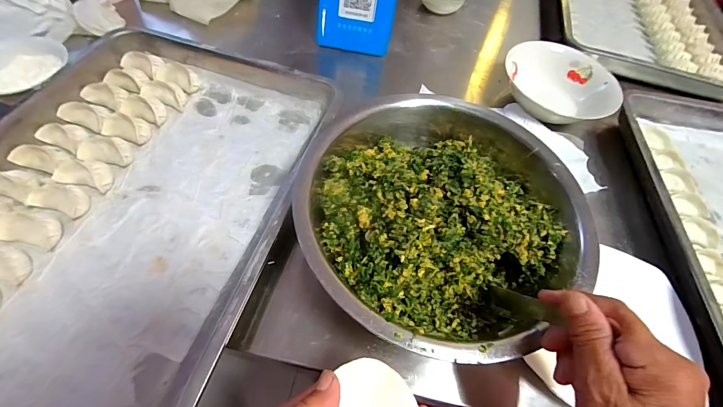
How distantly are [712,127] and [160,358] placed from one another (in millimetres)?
804

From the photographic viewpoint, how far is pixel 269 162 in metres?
0.426

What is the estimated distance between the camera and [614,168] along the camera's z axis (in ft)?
1.713

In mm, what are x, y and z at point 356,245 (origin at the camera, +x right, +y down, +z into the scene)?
(-5, 39, 312)

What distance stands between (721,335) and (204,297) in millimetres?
499

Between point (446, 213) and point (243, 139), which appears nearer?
point (446, 213)

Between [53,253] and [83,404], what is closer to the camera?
[83,404]

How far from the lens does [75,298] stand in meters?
0.311

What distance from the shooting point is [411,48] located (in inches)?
23.44

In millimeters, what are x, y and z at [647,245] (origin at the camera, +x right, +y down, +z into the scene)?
(391, 58, 454)

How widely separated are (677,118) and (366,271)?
1.921 ft

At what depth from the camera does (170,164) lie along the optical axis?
1.331 feet

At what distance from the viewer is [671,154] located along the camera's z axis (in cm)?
46.4

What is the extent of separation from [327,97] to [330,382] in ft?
1.164

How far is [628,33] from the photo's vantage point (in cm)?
67.6

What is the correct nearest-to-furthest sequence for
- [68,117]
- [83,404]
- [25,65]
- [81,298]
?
[83,404], [81,298], [68,117], [25,65]

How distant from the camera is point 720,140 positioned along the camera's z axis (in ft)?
1.766

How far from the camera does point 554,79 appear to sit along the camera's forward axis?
21.19 inches

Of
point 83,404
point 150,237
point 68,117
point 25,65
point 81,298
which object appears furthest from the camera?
point 25,65

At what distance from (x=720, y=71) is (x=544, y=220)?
1.910 feet

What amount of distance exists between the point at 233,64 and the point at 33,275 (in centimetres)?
33.0

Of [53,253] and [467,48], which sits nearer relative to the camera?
[53,253]

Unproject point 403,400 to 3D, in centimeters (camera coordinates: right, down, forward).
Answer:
(3.0, 14.1, 23.8)
